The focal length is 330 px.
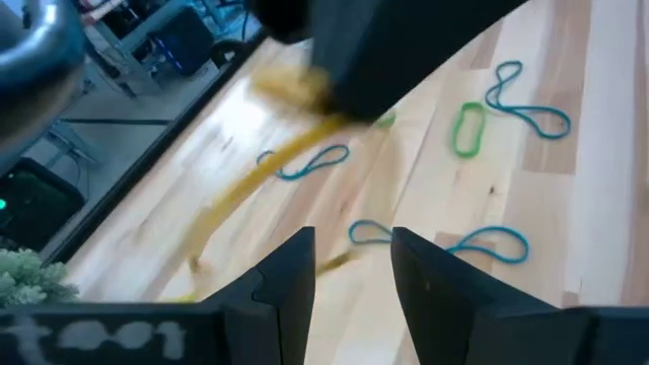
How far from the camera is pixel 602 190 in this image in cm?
24.6

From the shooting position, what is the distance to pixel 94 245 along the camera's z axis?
47.3cm

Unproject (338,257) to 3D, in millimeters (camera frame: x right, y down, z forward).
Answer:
(11, 65, 301)

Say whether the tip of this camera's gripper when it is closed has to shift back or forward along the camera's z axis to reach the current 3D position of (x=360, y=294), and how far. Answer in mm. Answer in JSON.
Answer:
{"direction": "forward", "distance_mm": 160}

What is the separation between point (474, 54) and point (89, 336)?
46.7 centimetres

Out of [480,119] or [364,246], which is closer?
[364,246]

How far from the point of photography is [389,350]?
23.4 cm

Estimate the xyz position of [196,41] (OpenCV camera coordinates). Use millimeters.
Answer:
(-1296, -1441, 3242)

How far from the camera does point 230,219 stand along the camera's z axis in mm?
394

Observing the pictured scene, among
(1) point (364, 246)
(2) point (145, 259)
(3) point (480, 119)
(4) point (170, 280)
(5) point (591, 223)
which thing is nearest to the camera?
(5) point (591, 223)

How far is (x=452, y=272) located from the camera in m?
0.07

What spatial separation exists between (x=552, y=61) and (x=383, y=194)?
0.24 m

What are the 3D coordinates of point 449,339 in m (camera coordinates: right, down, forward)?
(0.026, 0.032, 0.069)

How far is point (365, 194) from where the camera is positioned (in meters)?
0.34

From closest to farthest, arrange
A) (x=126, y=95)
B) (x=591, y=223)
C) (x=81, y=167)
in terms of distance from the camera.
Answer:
(x=591, y=223) < (x=81, y=167) < (x=126, y=95)

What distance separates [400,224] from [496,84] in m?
0.20

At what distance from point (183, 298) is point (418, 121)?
32.1 cm

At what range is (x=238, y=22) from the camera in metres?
3.62

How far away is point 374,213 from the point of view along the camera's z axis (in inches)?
12.43

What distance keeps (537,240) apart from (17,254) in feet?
1.51

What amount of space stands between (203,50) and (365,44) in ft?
12.28

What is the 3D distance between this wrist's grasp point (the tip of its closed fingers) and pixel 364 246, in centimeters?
19.2

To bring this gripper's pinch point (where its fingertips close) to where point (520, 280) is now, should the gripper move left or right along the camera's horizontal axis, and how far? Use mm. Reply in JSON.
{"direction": "right", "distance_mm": 127}

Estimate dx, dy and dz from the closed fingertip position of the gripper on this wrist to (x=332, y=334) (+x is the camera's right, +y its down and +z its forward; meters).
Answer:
(-0.006, 0.098, 0.149)

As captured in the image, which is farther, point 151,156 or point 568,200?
point 151,156

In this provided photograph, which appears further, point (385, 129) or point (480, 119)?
point (385, 129)

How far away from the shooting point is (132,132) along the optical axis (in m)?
2.99
